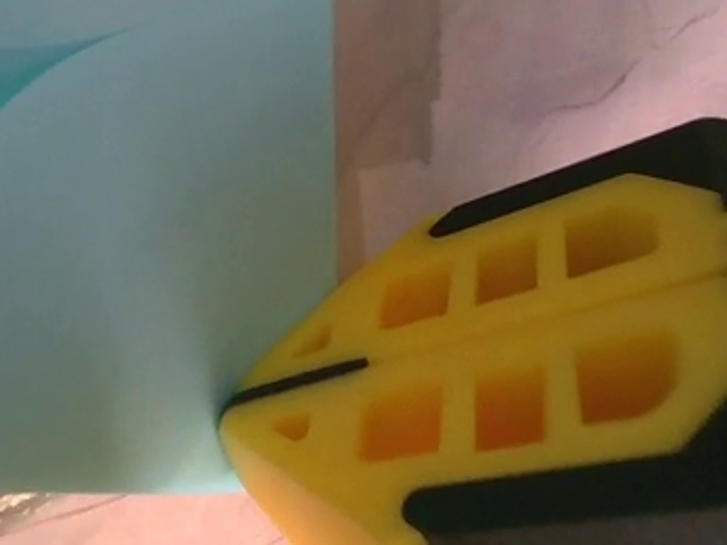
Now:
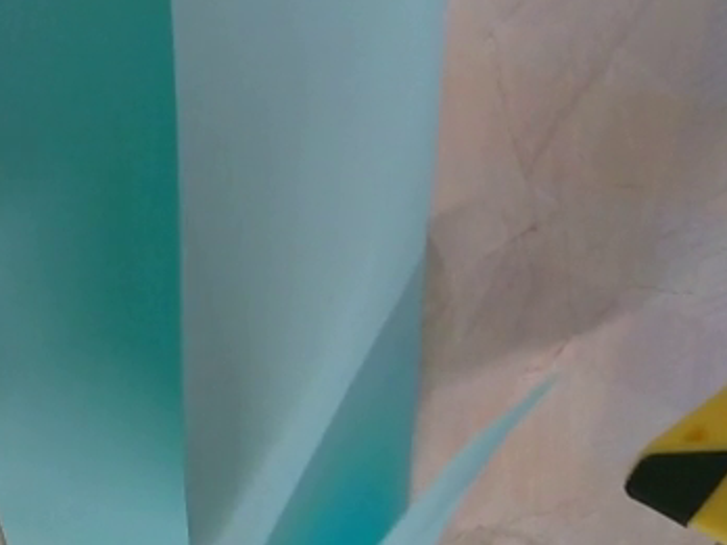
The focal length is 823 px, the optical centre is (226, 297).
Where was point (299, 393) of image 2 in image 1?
[31, 102]
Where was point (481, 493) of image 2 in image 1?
hidden
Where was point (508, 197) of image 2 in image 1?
out of view
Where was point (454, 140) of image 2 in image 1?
out of view
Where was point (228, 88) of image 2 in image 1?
out of view
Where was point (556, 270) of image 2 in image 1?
out of view
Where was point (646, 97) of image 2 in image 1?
out of view
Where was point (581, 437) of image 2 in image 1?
hidden
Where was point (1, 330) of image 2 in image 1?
out of view
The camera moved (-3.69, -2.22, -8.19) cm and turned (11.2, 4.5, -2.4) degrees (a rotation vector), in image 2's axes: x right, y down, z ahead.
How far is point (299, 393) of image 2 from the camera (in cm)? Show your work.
In image 1: (31, 102)
Lens distortion: small
Corrected for the turn = (31, 102) rotated by (-11.2, -4.5, 2.4) degrees = (-27, 255)
Parallax in x = -27 - 299 = -326 px
Pixels from centre = -27 - 226 = -253 px
Depth = (focal length * move right - pixels from centre * move ahead) / parallax = (823 * (-3.69) - (-253) * (-8.19)) / (-326) = (-3036.87 - 2072.07) / (-326) = -5108.94 / (-326) = 15.7 cm
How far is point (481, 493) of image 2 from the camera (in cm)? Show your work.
In image 1: hidden, so can't triangulate
Estimated depth: about 23.4 cm
